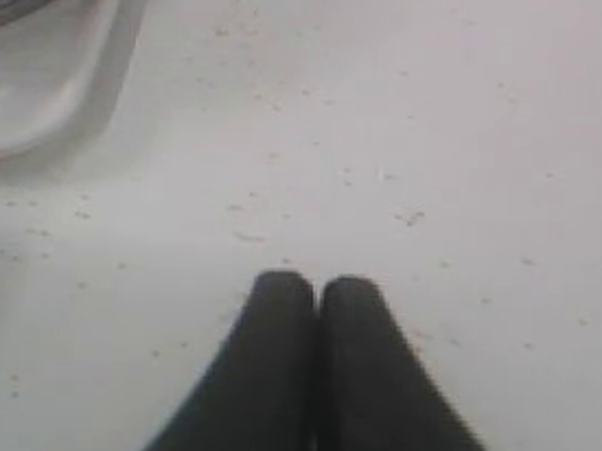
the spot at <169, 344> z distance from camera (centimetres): 32.5
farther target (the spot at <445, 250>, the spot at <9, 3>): spot at <9, 3>
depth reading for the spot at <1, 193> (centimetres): 37.3
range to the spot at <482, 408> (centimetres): 30.7
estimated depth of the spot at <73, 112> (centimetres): 39.8
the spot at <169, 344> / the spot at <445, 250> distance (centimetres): 9.1
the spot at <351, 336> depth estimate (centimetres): 10.5
